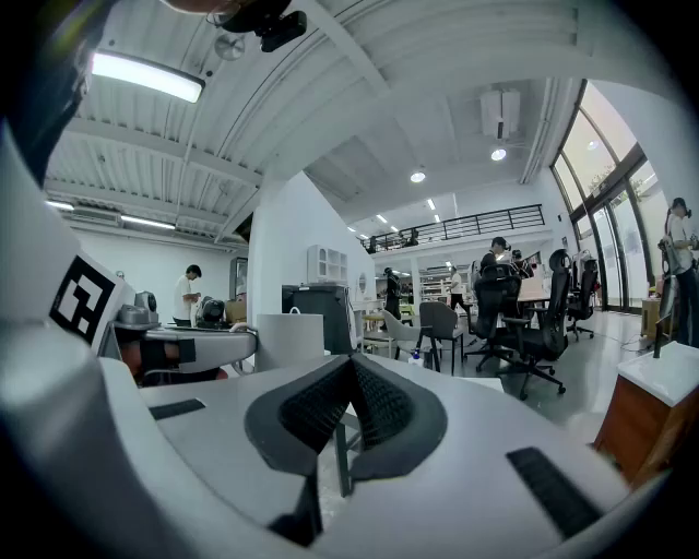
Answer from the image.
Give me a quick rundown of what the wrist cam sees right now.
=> A wide fisheye view of a bright, white-walled open workspace with a mezzanine and tall windows on the right. Several people are standing around, with office chairs and tables in the middle. A pale gripper with dark textured pads fills the foreground.
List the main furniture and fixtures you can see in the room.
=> Office chairs, tables, ceiling lights, mezzanine railing, tall windows
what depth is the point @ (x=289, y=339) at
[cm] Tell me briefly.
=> I'd estimate 16 cm.
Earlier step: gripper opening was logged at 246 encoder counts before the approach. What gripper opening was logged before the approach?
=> 246 encoder counts
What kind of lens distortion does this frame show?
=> Strong fisheye, with dark corners
